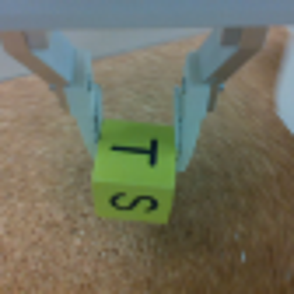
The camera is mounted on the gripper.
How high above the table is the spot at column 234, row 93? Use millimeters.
about 0mm
